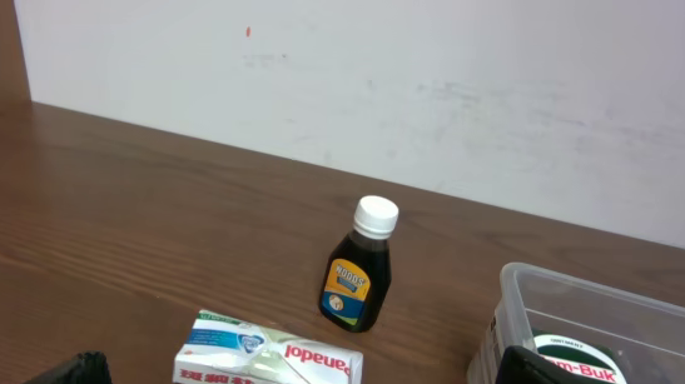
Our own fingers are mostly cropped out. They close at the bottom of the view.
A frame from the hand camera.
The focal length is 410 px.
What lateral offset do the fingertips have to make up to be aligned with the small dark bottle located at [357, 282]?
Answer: The lateral offset of the small dark bottle located at [357, 282] from the gripper fingertips is 0.048m to the right.
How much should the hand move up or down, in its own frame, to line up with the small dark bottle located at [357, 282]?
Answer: The gripper's vertical error to the small dark bottle located at [357, 282], expressed in its own frame, is 0.105m down.
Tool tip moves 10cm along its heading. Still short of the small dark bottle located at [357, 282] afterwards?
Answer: yep
